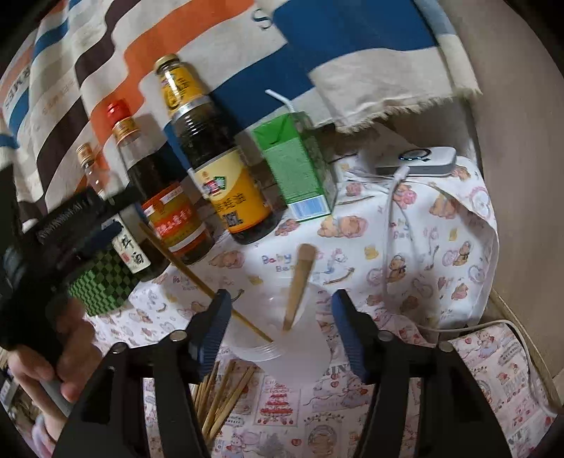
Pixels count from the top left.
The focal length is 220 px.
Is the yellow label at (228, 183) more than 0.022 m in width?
yes
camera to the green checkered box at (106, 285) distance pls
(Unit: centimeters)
25.4 cm
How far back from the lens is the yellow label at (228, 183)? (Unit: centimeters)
20.7 cm
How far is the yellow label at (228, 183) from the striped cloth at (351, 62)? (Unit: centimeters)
15.7 cm
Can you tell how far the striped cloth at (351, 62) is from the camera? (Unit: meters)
0.106 m
